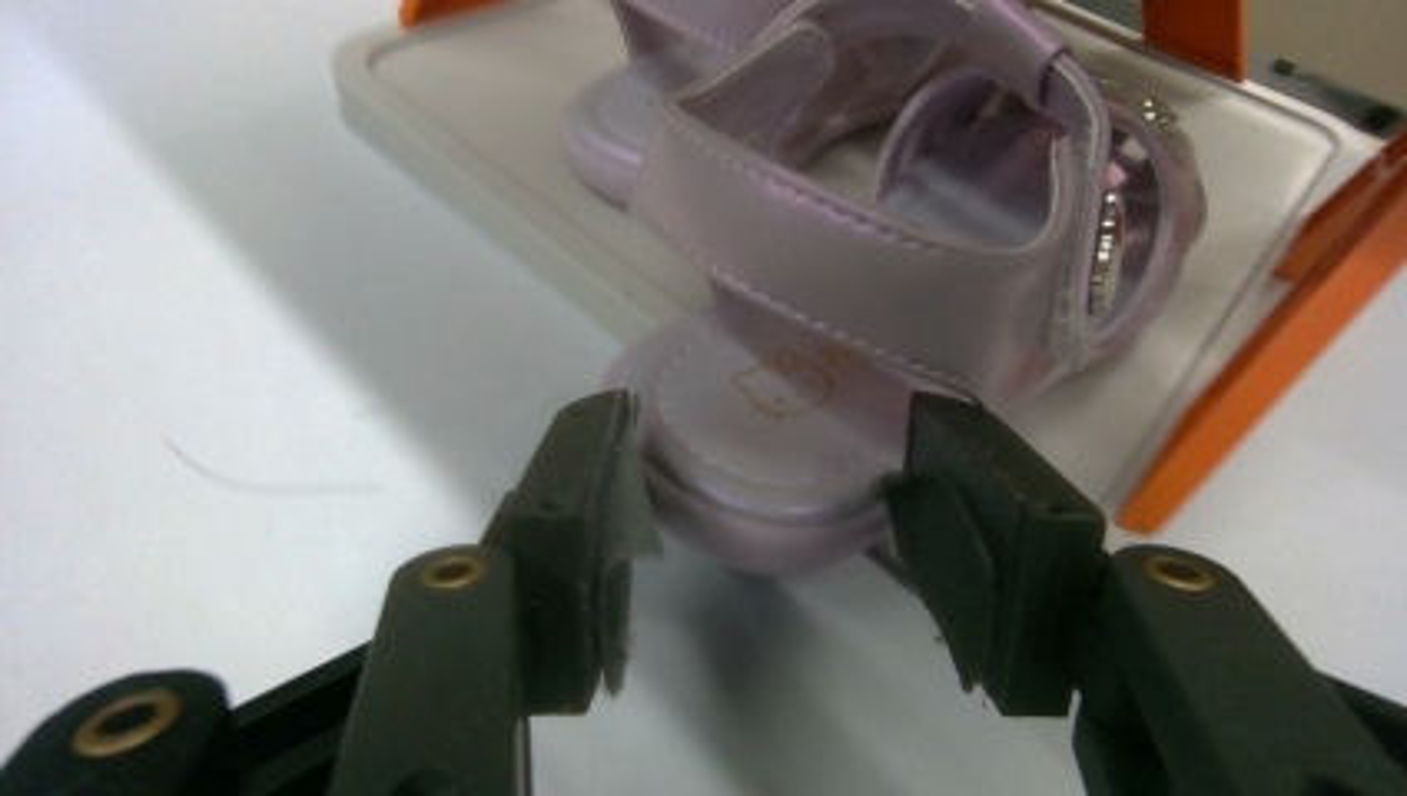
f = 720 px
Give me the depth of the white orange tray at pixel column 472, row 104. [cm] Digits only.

20

